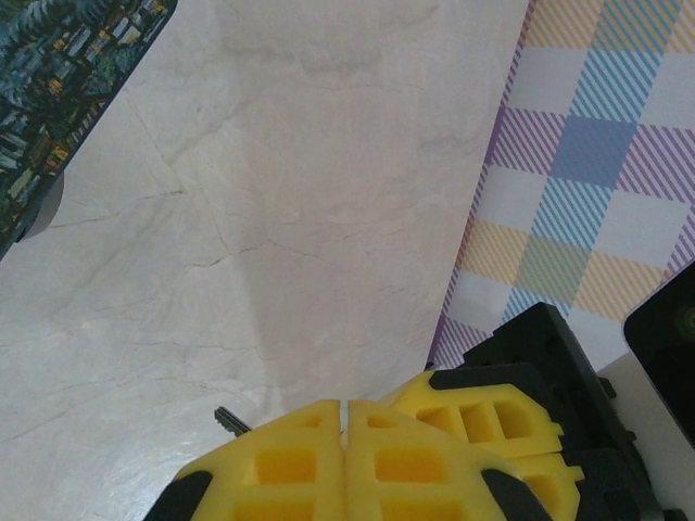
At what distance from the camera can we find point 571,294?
62.5 cm

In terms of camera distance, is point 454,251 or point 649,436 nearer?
point 649,436

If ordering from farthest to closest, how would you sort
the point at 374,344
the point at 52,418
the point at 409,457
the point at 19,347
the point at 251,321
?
the point at 374,344
the point at 251,321
the point at 52,418
the point at 19,347
the point at 409,457

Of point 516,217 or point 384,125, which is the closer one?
point 384,125

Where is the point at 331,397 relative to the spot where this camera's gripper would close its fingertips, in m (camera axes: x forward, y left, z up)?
(0.369, 0.011, -0.112)

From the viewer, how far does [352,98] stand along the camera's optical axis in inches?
12.86

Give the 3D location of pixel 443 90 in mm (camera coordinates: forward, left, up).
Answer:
(442, -107, 178)

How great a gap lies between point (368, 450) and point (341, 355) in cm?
38.7

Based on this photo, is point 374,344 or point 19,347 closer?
point 19,347

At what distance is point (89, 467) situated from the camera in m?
0.24

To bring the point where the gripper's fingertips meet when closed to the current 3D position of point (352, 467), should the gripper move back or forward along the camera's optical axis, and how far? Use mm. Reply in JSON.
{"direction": "back", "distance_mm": 28}

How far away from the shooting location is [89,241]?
0.667 ft

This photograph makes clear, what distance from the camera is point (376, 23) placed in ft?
1.05

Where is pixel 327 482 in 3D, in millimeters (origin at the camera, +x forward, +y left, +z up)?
(60, 2, -31)

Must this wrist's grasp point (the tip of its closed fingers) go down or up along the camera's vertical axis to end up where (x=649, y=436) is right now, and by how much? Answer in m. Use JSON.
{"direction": "down", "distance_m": 0.021}

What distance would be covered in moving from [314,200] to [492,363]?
8.04 inches

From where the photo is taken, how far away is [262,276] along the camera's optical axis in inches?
12.24

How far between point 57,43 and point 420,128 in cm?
36.5

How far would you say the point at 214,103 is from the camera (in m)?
0.23

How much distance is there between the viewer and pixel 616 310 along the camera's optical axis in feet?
1.95

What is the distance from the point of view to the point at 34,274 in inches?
7.41

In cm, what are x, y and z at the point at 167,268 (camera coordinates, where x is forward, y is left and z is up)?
(24.4, 9.9, -0.4)

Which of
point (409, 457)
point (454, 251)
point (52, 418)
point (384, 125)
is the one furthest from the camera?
point (454, 251)

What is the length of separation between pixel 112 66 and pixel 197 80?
0.362 ft

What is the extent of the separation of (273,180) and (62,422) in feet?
0.60

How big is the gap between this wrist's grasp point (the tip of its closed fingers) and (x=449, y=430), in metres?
0.04

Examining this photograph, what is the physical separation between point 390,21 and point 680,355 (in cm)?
31.3
